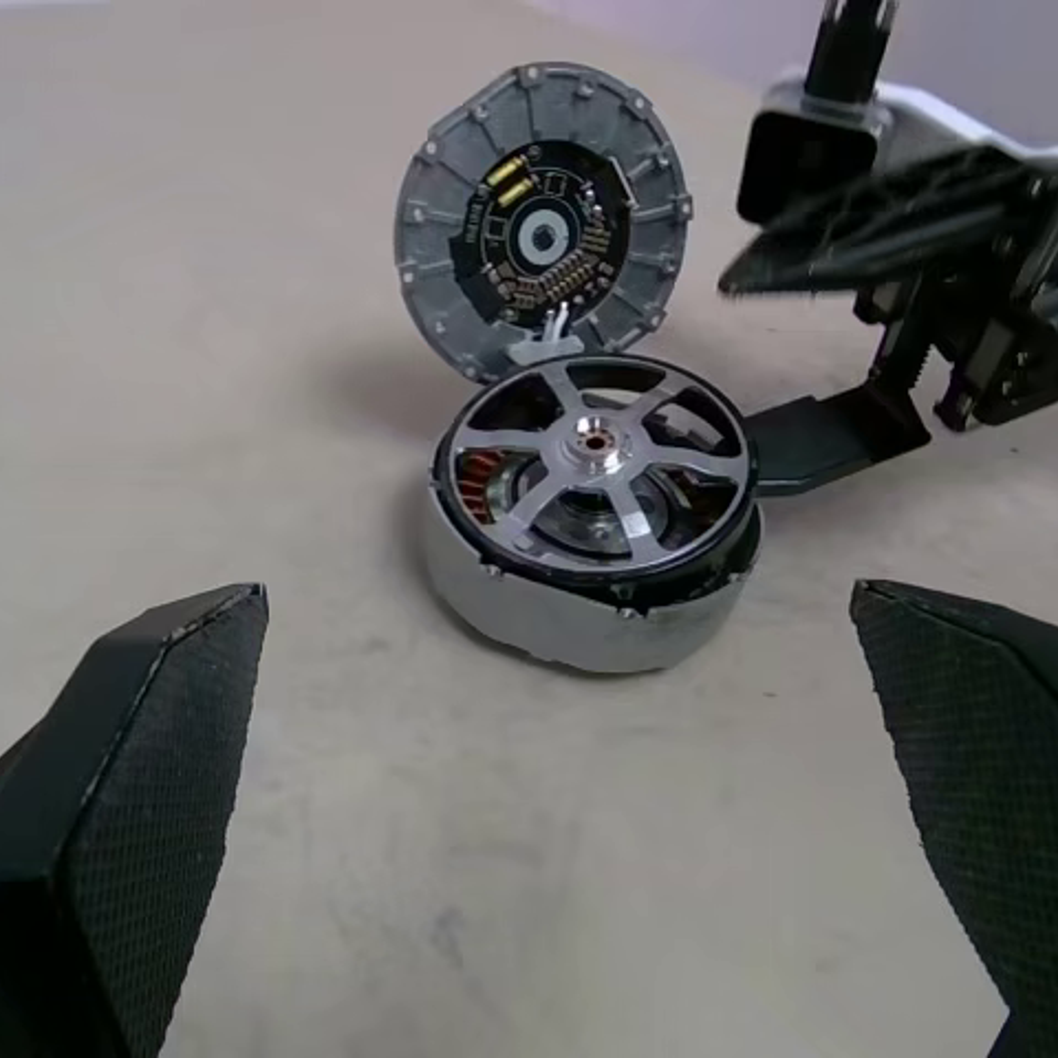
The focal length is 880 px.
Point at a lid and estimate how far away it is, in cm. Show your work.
Pixel: (543, 214)
Edge pixels: (395, 248), (683, 184)
Size in pixels = √((683 - 395)² + (248 - 184)²) = 295 px
Physical size ≈ 8.5 cm
Depth = focal length × physical size / size in pixels = 880 × 8.5 / 295 = 25.4 cm
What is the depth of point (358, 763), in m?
0.21
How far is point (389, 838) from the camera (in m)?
0.20
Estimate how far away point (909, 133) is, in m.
0.24
